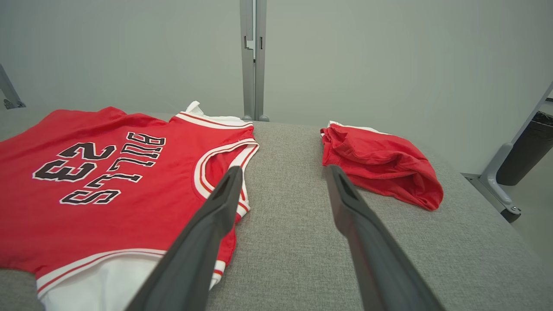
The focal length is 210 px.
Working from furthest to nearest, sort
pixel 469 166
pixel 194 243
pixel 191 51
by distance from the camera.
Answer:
pixel 469 166
pixel 191 51
pixel 194 243

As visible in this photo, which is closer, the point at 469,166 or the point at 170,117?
the point at 170,117

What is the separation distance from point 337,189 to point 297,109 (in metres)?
0.70

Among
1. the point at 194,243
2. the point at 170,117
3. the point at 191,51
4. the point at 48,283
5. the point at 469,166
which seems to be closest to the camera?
the point at 194,243

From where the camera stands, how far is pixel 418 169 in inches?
9.91

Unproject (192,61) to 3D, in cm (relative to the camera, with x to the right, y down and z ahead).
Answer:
(-27.2, -30.0, 68.8)

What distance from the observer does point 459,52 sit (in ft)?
2.03

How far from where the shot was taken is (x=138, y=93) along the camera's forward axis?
0.76 m

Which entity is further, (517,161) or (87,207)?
(517,161)

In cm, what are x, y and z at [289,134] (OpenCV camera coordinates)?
(2.4, -3.6, 41.4)

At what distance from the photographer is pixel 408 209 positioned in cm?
26.7

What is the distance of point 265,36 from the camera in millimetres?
642

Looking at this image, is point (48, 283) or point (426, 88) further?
point (426, 88)

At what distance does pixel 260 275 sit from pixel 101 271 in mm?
132

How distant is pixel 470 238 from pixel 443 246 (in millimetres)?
44

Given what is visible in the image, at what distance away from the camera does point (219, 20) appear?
623 millimetres

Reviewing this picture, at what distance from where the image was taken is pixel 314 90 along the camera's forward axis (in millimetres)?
720

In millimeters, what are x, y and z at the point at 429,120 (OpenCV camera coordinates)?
(537, -115, 740)

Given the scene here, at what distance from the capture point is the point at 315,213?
247 mm

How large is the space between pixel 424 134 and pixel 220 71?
0.75 meters

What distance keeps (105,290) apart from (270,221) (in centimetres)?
15.0

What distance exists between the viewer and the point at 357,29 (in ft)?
2.02
